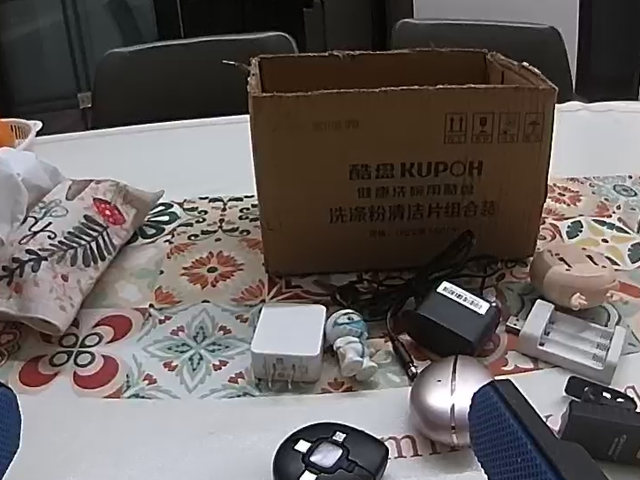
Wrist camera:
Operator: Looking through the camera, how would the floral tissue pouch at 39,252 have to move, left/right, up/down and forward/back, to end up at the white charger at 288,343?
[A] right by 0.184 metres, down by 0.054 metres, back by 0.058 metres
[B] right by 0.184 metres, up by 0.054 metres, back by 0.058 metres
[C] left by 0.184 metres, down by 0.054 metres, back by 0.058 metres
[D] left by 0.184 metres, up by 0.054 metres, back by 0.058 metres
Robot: A
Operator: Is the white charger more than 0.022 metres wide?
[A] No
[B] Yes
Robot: B
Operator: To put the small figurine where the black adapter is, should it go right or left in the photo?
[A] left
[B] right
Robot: B
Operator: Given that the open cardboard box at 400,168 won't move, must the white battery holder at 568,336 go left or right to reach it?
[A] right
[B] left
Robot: B
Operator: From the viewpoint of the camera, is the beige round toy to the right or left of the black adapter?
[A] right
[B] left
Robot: A
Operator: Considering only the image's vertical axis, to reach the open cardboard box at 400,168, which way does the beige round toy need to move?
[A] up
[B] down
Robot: A
